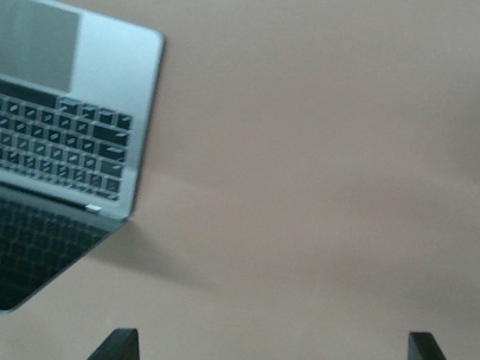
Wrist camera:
gripper translation to the laptop at (39, 83) ... Left 26.9 centimeters / up 11.9 centimeters / forward 33.5 centimeters.
